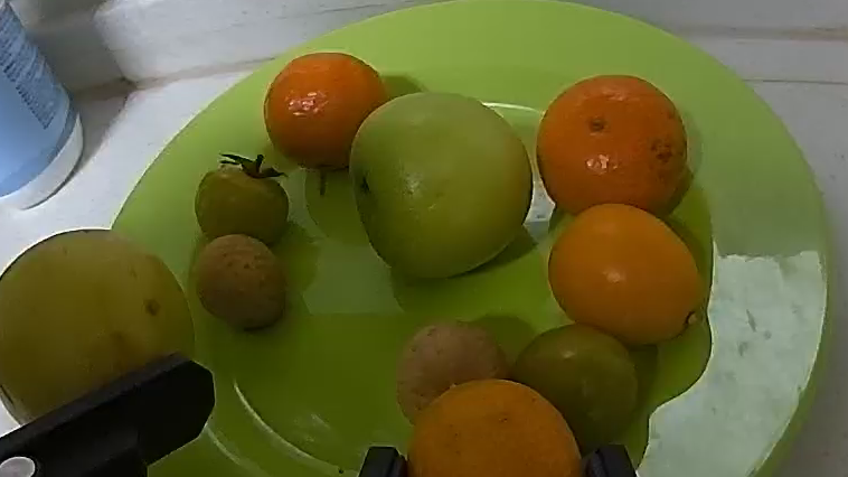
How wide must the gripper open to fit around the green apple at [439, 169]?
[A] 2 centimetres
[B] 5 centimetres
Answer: B
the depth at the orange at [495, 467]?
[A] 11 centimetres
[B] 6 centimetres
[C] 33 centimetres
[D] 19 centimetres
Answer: A
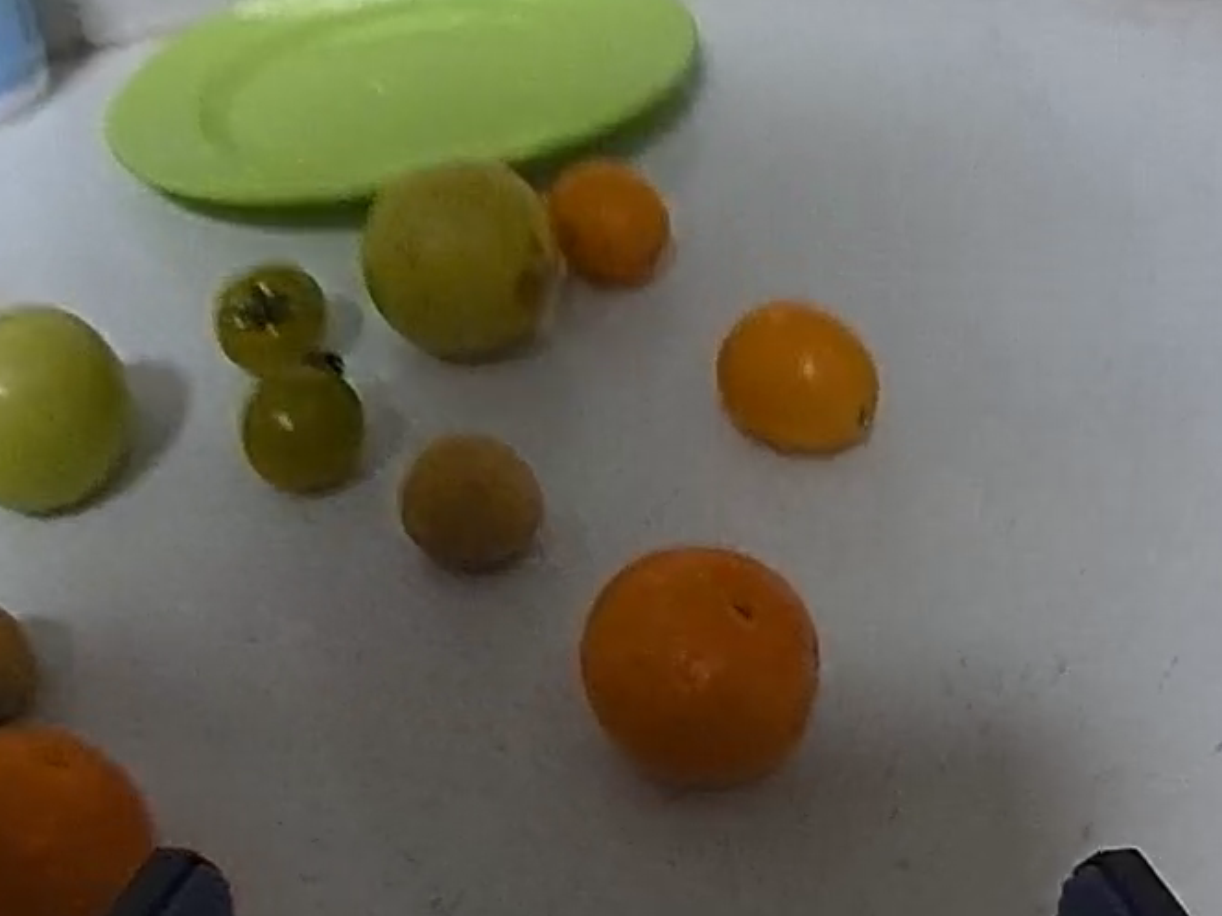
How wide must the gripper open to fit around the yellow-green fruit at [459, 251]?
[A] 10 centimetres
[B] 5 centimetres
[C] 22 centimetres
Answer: B
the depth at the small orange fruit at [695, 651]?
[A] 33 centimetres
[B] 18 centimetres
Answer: B
